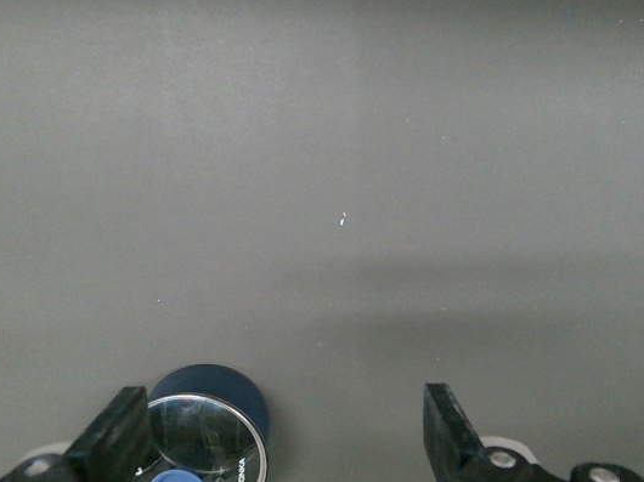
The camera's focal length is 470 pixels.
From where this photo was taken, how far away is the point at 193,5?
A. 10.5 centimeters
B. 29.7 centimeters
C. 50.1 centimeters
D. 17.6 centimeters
C
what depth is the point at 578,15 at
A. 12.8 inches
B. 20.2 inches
B
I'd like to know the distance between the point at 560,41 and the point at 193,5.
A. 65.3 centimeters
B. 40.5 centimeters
B
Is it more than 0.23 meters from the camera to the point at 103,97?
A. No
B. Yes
B
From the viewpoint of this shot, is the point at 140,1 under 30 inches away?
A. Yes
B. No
A
